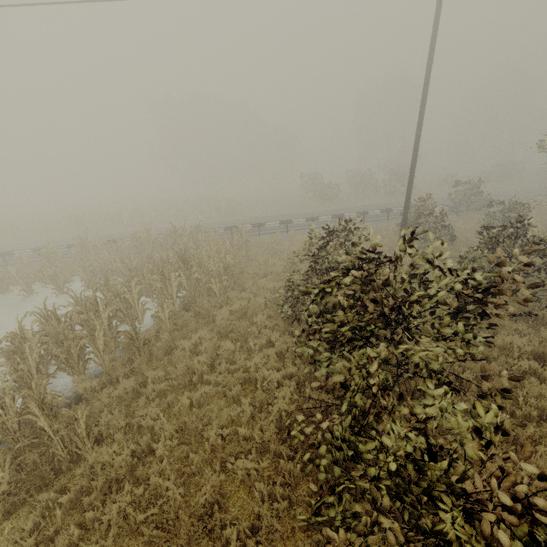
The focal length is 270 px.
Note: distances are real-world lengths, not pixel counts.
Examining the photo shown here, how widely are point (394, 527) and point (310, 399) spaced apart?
3.57 metres

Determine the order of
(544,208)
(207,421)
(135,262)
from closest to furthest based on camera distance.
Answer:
1. (207,421)
2. (135,262)
3. (544,208)

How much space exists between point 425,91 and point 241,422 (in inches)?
586

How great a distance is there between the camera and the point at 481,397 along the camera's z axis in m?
3.54

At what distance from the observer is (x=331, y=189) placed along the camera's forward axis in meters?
31.9

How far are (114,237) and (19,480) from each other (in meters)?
20.5

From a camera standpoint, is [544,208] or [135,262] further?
[544,208]

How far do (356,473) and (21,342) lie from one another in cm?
852

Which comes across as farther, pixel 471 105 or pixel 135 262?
pixel 471 105

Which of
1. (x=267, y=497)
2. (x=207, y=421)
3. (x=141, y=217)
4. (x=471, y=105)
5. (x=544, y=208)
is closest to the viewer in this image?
(x=267, y=497)

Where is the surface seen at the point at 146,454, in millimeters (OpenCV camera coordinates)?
(-2395, 3411, 5160)

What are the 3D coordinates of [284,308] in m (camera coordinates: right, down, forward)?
(0.32, 1.07, 8.23)

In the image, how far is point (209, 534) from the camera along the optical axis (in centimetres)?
400

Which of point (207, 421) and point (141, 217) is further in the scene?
point (141, 217)

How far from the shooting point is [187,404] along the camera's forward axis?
585 centimetres

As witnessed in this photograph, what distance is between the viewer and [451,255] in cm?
1309

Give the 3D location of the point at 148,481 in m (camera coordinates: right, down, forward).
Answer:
(-1.94, 3.22, 4.23)

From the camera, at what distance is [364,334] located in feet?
13.4

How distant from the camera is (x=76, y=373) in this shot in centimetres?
714

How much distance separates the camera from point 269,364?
6918mm

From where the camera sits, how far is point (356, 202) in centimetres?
3152
